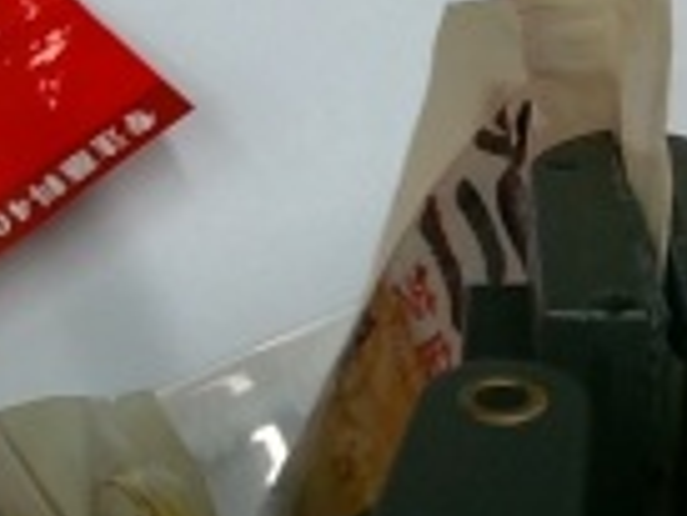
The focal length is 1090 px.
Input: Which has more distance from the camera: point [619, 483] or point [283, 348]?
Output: point [283, 348]
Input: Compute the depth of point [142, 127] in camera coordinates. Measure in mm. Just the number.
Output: 280
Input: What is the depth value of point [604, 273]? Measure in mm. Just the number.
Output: 81
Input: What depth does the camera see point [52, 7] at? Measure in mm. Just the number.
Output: 299
